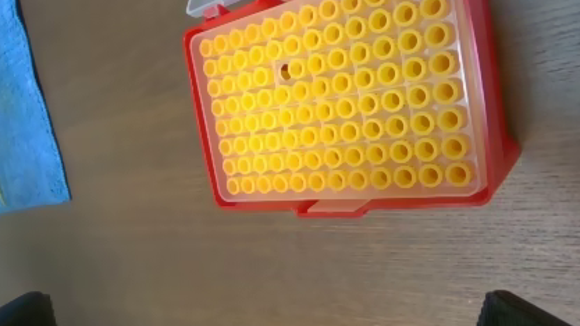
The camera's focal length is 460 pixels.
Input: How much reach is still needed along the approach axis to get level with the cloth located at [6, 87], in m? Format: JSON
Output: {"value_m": 0.347}
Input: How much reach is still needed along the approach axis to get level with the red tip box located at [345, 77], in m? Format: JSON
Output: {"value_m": 0.086}
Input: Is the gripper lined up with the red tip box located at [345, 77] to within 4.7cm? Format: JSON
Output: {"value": true}
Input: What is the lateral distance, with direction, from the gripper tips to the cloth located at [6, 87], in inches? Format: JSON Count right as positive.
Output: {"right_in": -10.3}
